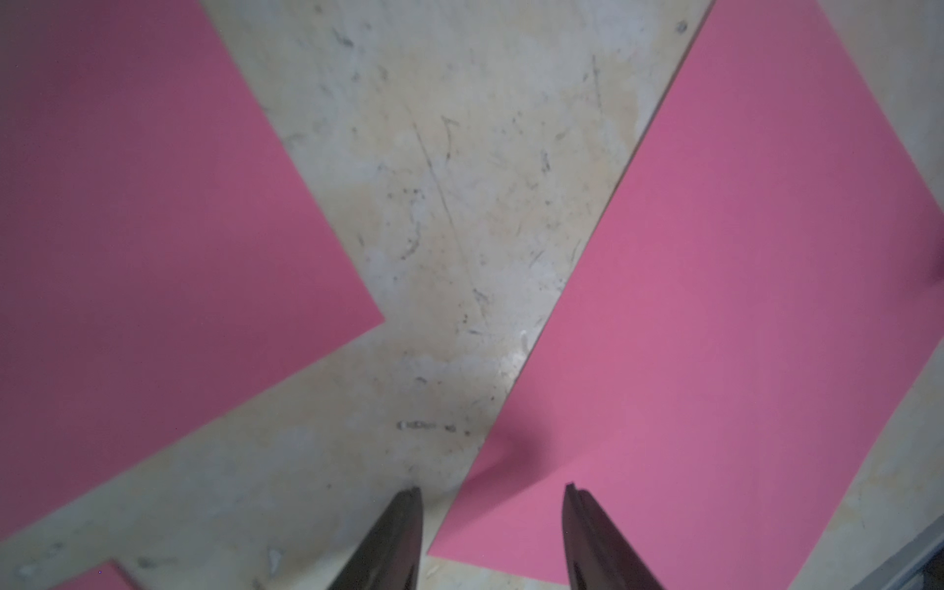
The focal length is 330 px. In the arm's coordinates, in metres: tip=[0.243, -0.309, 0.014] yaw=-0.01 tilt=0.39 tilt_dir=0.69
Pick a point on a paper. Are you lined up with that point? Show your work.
Paper: pixel (745, 328)
Going straight down, the gripper lands at: (477, 486)
Gap right in the picture ~ 0.098 m
Gap up in the picture ~ 0.037 m
Picture right, in the arm's axes = (cos(yaw), sin(yaw)) = (cos(-0.01), sin(-0.01)) = (1.000, -0.010)
Picture up, in the arm's axes = (-sin(yaw), cos(yaw)) = (0.010, 1.000)
Move = gap right * picture right + gap up * picture up = 0.098 * (1.000, -0.010) + 0.037 * (0.010, 1.000) = (0.098, 0.036) m
New position = tip + move = (0.243, -0.309) + (0.098, 0.036) = (0.341, -0.273) m
Length of the move = sqrt(0.098**2 + 0.036**2) = 0.104 m
Lined up (within 0.02 m)? 0.104 >= 0.02, so no
